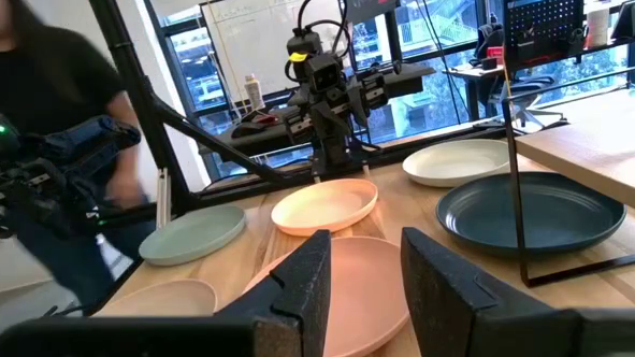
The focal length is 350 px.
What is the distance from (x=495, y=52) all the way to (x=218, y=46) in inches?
96.42

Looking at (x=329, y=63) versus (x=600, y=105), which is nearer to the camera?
(x=329, y=63)

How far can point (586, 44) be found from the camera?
7.557ft

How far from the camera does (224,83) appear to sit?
3486 millimetres

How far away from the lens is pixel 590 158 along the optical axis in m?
0.219

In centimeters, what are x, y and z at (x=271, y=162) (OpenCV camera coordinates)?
(-13.4, -4.5, 103.1)

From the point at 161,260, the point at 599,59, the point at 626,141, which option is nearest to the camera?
the point at 626,141

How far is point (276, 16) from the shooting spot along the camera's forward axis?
10.655 feet

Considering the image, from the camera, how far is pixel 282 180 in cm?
77.5

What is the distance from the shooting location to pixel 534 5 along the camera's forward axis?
83.96 inches

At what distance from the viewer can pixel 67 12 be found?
243.1cm

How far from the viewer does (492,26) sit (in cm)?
304.7

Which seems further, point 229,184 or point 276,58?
point 276,58

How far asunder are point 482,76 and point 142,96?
249.0cm

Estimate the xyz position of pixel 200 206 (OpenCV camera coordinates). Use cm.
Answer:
(-26.4, 6.5, 80.0)

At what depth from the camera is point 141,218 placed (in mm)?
813

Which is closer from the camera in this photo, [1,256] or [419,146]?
[419,146]

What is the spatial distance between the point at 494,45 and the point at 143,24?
10.267 ft

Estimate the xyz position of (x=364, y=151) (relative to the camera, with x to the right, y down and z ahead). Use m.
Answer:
(0.110, -0.063, 0.803)

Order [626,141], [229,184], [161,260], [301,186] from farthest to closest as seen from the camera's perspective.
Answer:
[229,184]
[301,186]
[161,260]
[626,141]

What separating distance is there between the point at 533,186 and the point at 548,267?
166mm

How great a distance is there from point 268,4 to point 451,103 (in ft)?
6.378

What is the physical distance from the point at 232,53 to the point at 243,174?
9.226 ft
